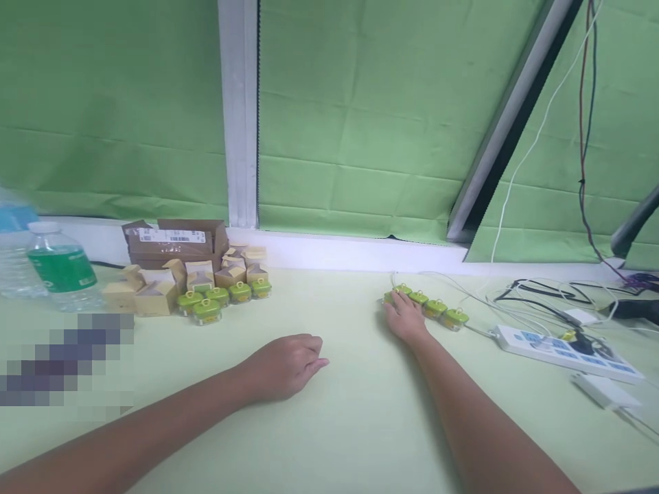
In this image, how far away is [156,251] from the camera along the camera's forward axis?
0.503 meters

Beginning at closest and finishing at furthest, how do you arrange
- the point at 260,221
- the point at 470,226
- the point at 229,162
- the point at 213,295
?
the point at 213,295, the point at 229,162, the point at 260,221, the point at 470,226

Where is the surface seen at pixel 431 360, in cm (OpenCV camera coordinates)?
(16.5, 24.4, 35.4)

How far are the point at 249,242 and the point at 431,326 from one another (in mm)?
598

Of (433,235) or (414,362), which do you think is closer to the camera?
(414,362)

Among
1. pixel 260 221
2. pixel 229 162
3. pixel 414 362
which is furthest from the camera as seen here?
pixel 260 221

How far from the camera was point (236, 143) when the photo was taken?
0.602 m

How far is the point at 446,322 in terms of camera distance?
0.510 meters

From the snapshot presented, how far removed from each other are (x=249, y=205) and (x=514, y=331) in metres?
0.820

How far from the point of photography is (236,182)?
64.8cm

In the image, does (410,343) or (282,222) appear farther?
(282,222)

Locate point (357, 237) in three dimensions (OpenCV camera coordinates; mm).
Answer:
(98, -43, 755)

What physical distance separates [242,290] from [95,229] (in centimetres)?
53.4

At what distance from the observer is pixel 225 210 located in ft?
2.477

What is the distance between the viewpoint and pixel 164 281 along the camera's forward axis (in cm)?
46.1

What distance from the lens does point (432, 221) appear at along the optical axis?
855mm

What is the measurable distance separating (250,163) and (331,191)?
0.258 m

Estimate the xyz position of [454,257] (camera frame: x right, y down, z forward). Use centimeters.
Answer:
(47.6, 5.3, 82.1)

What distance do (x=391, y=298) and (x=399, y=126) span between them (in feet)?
2.069

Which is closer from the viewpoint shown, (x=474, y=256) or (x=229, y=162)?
(x=229, y=162)

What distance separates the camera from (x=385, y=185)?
28.30 inches

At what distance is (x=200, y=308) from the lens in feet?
1.448

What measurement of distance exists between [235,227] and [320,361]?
0.577 meters
